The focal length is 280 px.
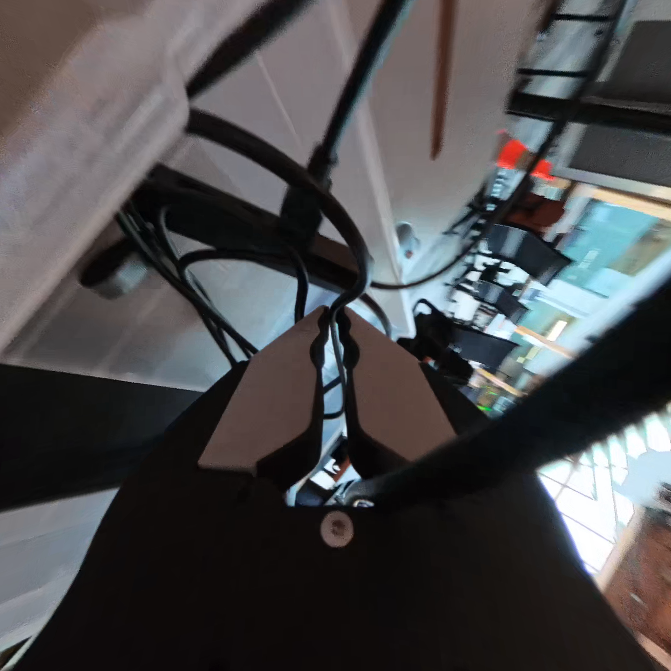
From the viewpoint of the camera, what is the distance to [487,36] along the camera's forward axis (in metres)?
0.26

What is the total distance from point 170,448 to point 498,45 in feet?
1.43

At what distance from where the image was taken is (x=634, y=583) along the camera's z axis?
8.590ft

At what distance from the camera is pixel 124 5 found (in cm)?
9.8

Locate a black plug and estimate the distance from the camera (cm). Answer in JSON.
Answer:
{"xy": [301, 207], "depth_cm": 9.5}

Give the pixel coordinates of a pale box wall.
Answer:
[72,127]

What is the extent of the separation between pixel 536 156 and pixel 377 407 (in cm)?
60.8

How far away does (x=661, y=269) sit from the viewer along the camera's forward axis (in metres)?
4.98

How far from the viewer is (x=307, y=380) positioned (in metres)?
0.09

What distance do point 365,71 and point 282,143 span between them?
0.12 m

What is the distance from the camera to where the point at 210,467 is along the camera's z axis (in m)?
0.06

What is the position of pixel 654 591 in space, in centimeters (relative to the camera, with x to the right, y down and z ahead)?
(290.1, 232.3, 255.8)

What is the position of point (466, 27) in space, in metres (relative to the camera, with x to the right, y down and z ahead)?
(0.109, -0.256, 0.234)

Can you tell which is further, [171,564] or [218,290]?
[218,290]

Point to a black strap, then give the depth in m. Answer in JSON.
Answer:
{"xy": [544, 417], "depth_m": 0.039}

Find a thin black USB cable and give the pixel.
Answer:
(357, 247)

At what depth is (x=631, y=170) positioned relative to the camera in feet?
1.52

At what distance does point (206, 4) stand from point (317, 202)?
10.5 centimetres

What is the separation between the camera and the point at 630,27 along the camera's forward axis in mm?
355

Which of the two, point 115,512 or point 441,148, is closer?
point 115,512

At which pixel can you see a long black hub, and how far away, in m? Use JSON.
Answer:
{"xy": [225, 221], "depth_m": 0.112}
